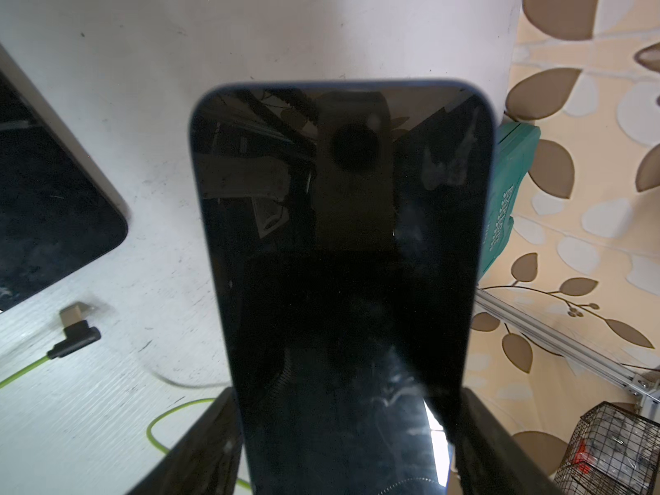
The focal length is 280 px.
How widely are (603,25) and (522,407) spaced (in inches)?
27.45

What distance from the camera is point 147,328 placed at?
18.2 cm

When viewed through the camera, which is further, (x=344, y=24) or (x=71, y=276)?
(x=344, y=24)

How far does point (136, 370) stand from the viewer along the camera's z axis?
18.8 centimetres

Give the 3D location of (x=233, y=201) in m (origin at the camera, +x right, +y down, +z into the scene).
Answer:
(-0.024, -0.011, 0.071)

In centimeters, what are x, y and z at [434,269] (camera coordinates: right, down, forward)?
(2.9, 0.6, 7.4)

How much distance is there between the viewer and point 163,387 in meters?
0.206

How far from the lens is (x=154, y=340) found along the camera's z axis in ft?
0.618

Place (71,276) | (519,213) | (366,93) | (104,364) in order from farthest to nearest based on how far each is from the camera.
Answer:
1. (519,213)
2. (104,364)
3. (71,276)
4. (366,93)

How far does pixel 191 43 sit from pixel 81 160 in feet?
0.237

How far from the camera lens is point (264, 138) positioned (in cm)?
6.7

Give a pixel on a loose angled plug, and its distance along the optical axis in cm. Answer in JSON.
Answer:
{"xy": [76, 333], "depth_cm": 14.6}

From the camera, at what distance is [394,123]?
6.4 centimetres

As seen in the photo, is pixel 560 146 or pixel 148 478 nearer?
pixel 148 478

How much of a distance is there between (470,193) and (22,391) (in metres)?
0.224

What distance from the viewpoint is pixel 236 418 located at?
91mm

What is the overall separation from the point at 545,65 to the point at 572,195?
213mm

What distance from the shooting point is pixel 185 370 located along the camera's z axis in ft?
0.699
